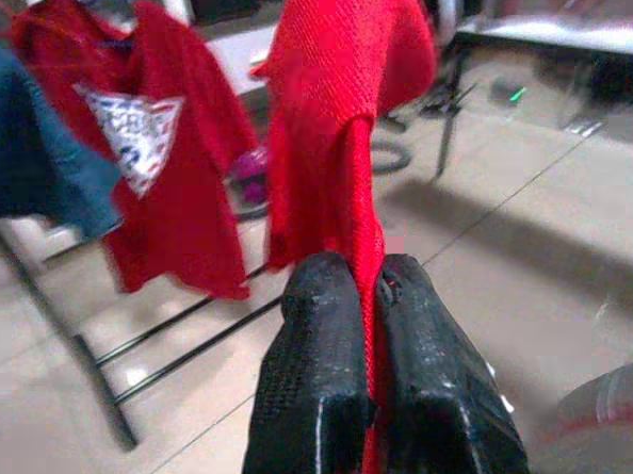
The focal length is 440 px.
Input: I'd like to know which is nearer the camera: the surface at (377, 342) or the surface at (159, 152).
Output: surface at (377, 342)
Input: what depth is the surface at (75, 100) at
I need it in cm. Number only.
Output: 78.0
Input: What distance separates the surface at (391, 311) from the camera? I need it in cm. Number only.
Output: 7.2
